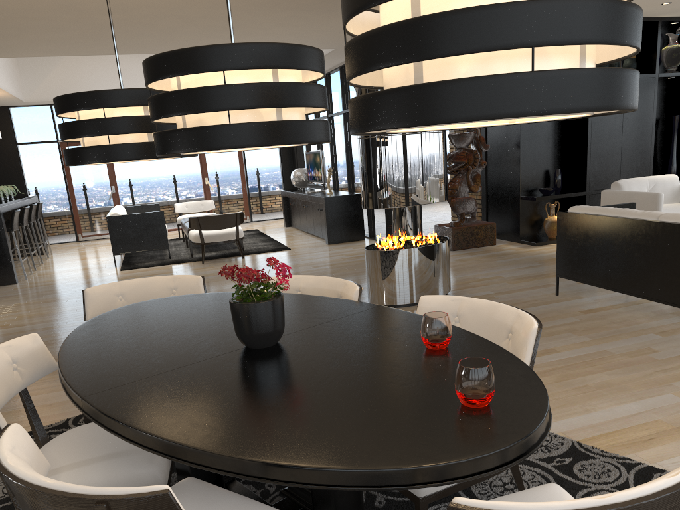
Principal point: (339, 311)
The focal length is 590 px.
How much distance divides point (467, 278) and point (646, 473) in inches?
154

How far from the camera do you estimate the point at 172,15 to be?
5482 millimetres

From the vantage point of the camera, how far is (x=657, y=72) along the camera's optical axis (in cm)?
765

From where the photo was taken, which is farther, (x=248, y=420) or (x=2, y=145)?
(x=2, y=145)

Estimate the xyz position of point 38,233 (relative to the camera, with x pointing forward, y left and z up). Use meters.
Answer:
(9.86, 5.08, 1.31)

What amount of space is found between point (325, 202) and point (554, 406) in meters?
6.45

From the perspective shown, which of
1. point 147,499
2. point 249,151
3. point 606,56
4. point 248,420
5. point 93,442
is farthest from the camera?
point 249,151

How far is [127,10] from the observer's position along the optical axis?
205 inches

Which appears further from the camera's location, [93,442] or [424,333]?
[93,442]

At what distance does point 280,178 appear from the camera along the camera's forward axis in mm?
13364

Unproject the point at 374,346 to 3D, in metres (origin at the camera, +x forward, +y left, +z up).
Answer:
(1.90, -0.11, -0.12)

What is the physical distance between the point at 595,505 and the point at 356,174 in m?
9.17

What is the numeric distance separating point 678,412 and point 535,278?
3.13 meters

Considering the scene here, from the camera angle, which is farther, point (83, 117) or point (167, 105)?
point (83, 117)

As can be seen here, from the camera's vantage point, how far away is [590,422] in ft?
9.54

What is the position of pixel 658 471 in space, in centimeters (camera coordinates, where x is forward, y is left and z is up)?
(242, -132, -66)

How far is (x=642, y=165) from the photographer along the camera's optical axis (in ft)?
26.0

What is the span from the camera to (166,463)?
80.1 inches

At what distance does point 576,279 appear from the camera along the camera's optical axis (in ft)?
16.3

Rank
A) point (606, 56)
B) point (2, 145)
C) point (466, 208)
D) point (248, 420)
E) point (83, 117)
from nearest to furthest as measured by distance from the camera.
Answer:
point (606, 56) < point (248, 420) < point (83, 117) < point (466, 208) < point (2, 145)

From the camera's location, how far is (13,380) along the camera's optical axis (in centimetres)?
212

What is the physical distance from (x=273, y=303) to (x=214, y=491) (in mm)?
612

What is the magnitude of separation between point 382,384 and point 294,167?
479 inches
